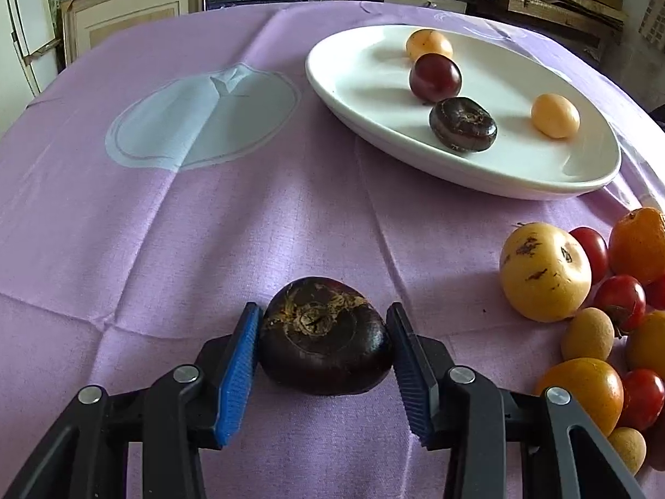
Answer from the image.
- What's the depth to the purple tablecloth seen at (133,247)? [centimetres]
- 15.4 cm
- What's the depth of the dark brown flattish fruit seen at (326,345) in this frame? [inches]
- 4.0 in
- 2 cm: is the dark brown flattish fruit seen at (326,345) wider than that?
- yes
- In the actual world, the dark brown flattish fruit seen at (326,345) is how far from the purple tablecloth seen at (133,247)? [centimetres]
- 11.6 cm
